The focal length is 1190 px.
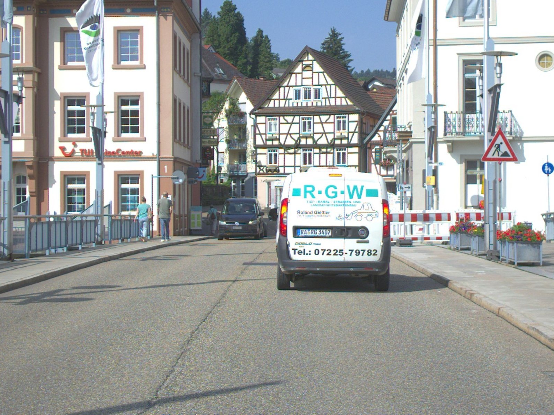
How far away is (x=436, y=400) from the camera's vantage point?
8728 mm

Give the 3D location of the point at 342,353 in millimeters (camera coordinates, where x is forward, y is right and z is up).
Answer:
(11243, 618, -1377)

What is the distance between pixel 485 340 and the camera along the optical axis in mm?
12215

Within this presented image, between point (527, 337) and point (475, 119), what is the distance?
1216 inches

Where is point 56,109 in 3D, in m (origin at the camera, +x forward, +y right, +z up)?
(53.35, -9.90, 4.38)

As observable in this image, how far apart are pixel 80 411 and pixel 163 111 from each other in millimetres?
45108

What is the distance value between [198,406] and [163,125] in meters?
45.1

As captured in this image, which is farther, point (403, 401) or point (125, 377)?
point (125, 377)

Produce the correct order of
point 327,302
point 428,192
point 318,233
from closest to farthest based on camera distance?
point 327,302
point 318,233
point 428,192

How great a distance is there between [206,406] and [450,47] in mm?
35813

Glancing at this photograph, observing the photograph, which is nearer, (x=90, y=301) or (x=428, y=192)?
(x=90, y=301)

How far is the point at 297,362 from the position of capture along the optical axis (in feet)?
34.5

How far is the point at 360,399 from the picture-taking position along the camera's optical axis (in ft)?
28.7

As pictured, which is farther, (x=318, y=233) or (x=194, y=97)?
(x=194, y=97)

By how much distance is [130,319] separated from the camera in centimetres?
1419

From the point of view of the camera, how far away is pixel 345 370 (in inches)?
400

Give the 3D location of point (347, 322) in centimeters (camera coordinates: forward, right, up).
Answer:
(1392, 82, -134)

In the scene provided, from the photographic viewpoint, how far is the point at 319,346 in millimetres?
11701

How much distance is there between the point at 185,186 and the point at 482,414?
45447mm

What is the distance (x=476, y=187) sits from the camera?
42.7 metres

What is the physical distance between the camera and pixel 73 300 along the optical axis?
17.0 m

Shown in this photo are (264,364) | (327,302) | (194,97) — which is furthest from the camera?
(194,97)

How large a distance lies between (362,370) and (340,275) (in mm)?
8707
